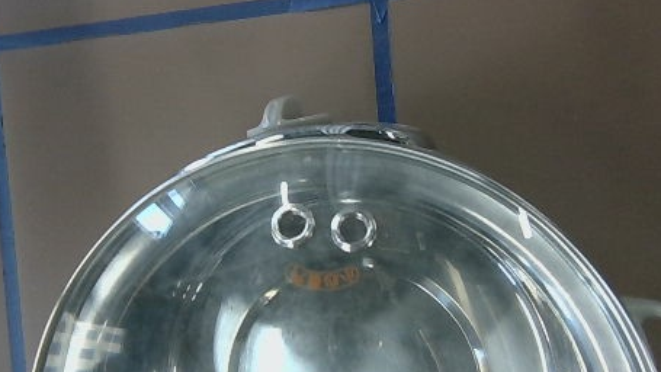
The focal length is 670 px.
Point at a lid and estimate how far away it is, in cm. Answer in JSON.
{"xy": [301, 282], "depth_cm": 29.6}
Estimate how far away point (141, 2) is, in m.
0.398
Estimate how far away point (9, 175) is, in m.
0.414
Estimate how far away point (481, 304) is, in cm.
29.1
